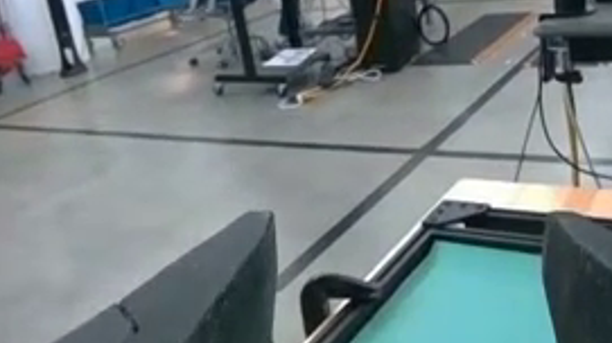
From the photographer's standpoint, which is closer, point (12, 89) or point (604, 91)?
point (604, 91)

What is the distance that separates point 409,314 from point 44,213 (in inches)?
124.22

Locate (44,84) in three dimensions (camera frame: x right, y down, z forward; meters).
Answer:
(-2.107, -0.711, 5.980)

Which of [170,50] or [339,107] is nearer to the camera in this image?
[339,107]

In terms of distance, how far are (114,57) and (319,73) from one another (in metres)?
2.595

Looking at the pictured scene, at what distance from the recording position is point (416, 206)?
2851mm

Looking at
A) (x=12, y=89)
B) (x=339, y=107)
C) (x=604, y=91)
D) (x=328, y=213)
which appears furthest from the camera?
(x=12, y=89)

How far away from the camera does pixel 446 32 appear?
5056 millimetres

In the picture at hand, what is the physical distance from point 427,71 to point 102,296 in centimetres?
255.3

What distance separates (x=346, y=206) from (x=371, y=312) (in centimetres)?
226.7

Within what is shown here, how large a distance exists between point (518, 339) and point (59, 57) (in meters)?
5.867

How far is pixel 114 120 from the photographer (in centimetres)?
478.3

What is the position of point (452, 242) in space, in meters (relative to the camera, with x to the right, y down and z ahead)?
(0.163, 0.078, 0.811)

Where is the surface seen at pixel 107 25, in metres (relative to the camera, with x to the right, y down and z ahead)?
(-1.673, -1.239, 6.204)

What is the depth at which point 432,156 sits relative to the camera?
326.9 centimetres

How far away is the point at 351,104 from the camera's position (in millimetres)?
4152

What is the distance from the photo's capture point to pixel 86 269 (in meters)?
2.941

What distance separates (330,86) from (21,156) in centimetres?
190.9

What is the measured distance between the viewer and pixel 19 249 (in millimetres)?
3228

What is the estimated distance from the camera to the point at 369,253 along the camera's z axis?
2.592m

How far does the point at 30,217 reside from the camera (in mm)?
3531

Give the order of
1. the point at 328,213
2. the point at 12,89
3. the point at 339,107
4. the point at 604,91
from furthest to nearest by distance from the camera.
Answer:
the point at 12,89 → the point at 339,107 → the point at 604,91 → the point at 328,213
